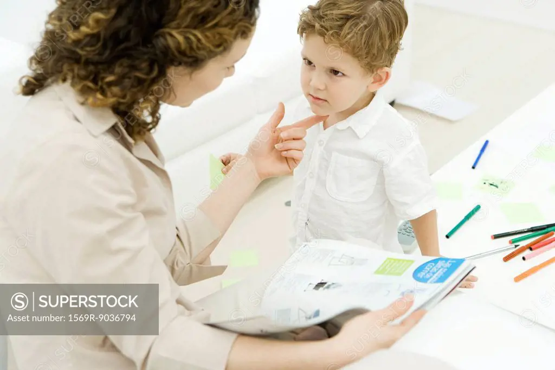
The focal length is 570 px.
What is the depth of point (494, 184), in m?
1.34
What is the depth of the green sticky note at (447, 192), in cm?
134.6
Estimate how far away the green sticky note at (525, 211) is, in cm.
126.8
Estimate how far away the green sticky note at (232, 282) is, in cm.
194.9
